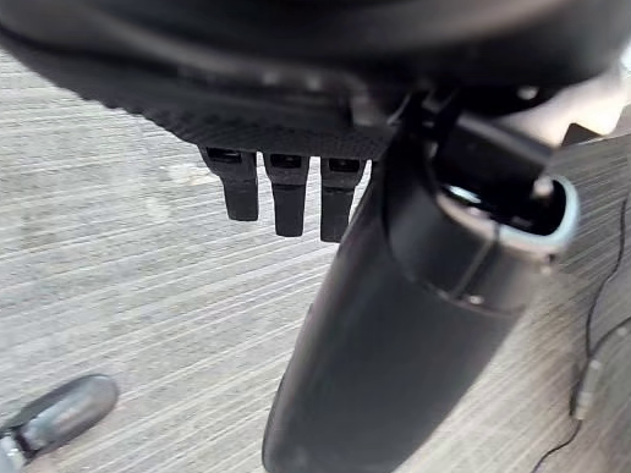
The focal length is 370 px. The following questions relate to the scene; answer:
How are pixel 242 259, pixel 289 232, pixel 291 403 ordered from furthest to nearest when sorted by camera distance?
pixel 242 259 → pixel 289 232 → pixel 291 403

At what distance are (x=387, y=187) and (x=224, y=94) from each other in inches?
1.09

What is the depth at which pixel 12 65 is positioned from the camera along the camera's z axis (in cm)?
57.3

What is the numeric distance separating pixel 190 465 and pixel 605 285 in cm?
130.2

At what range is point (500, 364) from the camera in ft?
2.835

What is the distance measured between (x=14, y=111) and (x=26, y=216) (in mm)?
154

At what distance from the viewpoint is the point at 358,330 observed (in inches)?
2.48

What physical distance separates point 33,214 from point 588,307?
1369 mm

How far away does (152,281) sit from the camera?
0.585m

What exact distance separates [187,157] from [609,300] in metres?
1.329

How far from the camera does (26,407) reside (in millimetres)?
499

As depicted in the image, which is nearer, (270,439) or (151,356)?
(270,439)

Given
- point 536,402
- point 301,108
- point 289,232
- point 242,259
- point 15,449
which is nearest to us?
point 301,108

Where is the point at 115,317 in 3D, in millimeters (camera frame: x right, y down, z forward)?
(-284, 116, 559)

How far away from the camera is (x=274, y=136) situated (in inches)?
3.40

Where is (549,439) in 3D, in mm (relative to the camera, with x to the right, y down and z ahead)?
(599, 521, 886)

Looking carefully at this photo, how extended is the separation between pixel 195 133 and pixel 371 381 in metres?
0.063

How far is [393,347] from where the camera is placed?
0.199 ft

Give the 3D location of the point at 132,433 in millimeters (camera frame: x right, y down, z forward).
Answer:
(-253, 275, 539)

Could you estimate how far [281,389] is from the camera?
0.087 m

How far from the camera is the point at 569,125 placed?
0.173 feet

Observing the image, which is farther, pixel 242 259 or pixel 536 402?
pixel 536 402

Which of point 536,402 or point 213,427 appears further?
point 536,402
